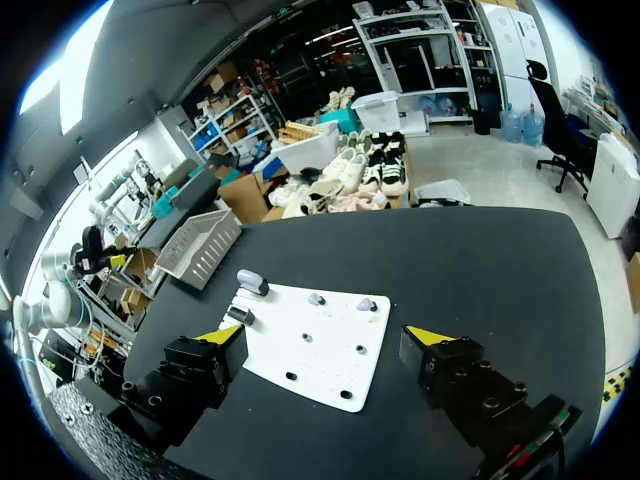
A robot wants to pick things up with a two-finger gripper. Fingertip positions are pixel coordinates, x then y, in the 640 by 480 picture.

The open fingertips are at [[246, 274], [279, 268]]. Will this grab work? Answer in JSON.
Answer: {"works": false, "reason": "slips"}

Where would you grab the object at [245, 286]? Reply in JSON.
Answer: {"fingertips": [[251, 295], [262, 275]]}

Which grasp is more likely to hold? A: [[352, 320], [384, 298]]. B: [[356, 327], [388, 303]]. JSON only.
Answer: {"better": "A", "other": "slips"}

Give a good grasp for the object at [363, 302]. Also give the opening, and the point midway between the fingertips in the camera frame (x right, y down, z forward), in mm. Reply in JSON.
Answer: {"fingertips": [[366, 295], [368, 319]], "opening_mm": 36, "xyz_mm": [58, 76, 274]}

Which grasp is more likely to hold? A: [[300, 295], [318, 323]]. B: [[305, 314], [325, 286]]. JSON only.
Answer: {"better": "B", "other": "slips"}

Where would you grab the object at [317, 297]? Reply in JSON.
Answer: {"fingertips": [[316, 311], [319, 291]]}

